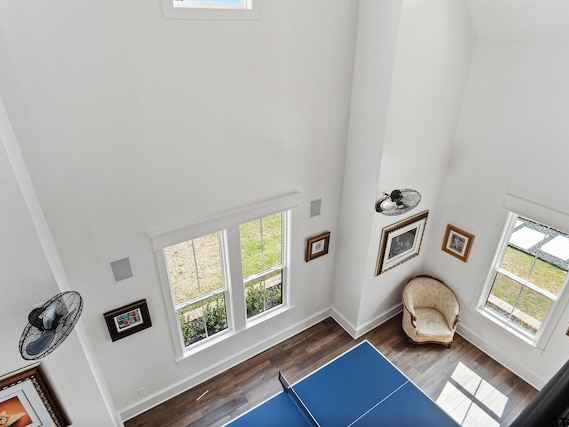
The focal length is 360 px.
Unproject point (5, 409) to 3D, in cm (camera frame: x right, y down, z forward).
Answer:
(-229, 161, 297)

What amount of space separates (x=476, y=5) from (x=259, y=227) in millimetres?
3578

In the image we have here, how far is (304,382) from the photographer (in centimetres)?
399

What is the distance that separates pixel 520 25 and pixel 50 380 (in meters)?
5.80

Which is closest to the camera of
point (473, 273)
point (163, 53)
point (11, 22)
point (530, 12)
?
point (11, 22)

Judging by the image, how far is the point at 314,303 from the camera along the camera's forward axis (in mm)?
5913

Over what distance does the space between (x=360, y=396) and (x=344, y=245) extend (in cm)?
219

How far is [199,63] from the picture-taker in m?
3.37

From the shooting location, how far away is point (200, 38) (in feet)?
10.8

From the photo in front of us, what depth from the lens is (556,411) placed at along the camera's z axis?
2.58 feet

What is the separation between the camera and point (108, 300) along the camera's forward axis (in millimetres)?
3774

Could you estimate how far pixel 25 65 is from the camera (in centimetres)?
265

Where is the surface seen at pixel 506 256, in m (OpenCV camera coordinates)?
(3.03, 0.59, 5.03)

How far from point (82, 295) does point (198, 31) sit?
2.74 meters

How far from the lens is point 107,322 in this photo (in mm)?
3809

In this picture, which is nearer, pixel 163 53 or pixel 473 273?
pixel 163 53

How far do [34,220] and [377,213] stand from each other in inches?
147

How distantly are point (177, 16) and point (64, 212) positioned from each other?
1.96 m

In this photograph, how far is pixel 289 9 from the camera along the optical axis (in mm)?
3669

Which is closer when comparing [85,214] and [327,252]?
[85,214]

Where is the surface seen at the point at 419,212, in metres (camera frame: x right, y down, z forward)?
(1.99, -0.02, 5.39)

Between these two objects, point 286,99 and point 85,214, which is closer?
point 85,214

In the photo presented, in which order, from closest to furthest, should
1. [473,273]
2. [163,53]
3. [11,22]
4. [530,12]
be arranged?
[11,22], [163,53], [530,12], [473,273]
